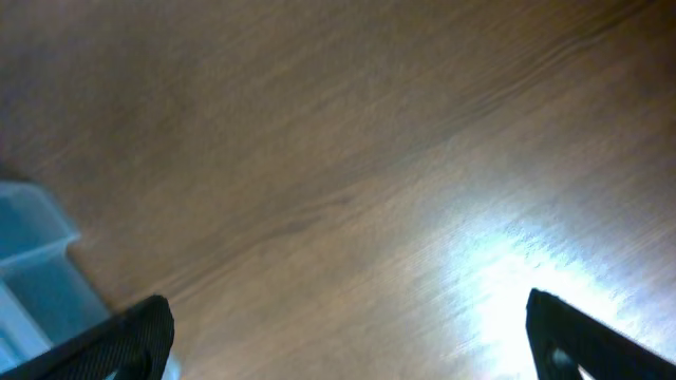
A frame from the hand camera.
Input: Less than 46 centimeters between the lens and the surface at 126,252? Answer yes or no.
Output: yes
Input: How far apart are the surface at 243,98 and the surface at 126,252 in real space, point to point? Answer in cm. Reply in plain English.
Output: Measured point to point, the surface at 243,98 and the surface at 126,252 are 18.3 centimeters apart.
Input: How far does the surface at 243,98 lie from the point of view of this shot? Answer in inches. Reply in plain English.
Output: From the viewpoint of this photo, the surface at 243,98 is 12.5 inches away.
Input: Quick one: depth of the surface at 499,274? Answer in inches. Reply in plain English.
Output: The surface at 499,274 has a depth from the camera of 13.0 inches.
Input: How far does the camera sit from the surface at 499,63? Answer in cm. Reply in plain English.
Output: Relative to the camera, the surface at 499,63 sits at a depth of 31.9 centimeters.
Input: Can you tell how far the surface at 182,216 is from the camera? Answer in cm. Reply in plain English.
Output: The surface at 182,216 sits 32.1 centimeters from the camera.
